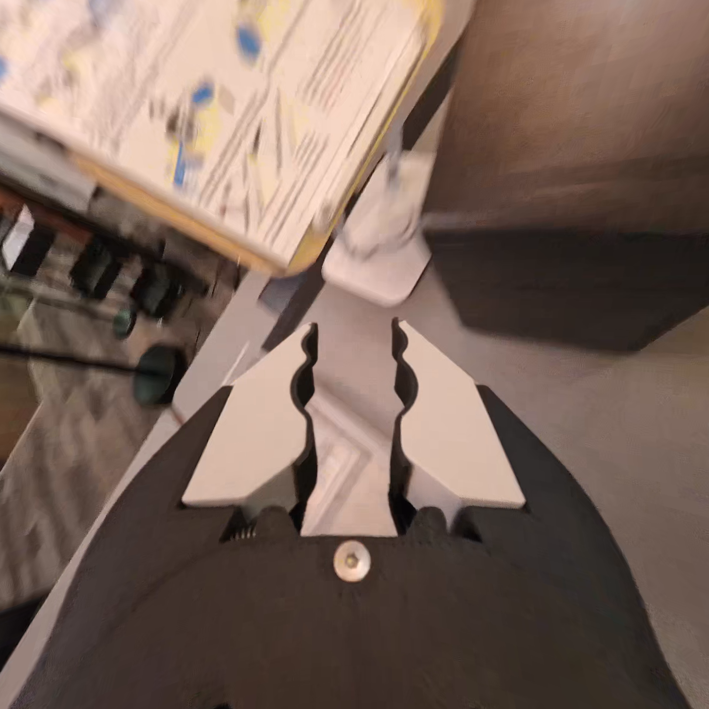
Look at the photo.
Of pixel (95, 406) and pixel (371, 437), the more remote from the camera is pixel (95, 406).
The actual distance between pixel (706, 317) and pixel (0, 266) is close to 2179 millimeters.
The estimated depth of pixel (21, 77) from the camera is 234 millimeters.
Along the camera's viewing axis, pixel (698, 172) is 127 millimeters out.
